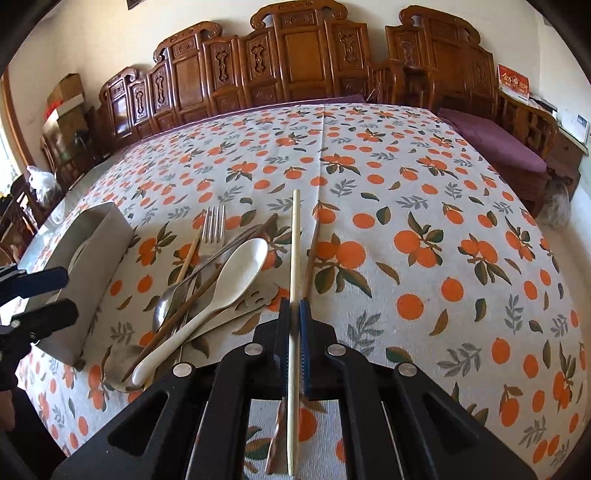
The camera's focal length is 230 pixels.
Input: between the surface at 248,65 and the surface at 453,303 which is further from camera
Output: surface at 248,65
Input: Compare the depth of the surface at 234,141 and the surface at 454,268. Which is farther?
Output: surface at 234,141
Input: Camera-to-surface at 155,359 range? Answer in cm. Leave out the unit.
Output: 12.8
Input: Who's closer to the camera, the surface at 176,239 or the surface at 392,120?
Output: surface at 176,239
Input: What's the straight distance from the surface at 392,120 over to the surface at 176,239? Answer in cm. Leave out the unit.
Output: 46.1
